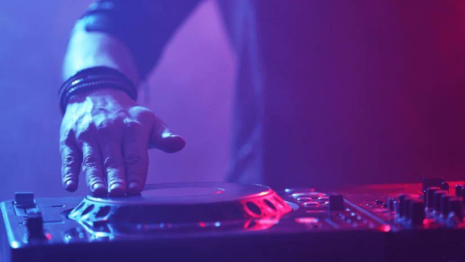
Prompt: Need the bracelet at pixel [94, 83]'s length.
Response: About 68 mm.

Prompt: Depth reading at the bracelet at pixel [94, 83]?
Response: About 586 mm.

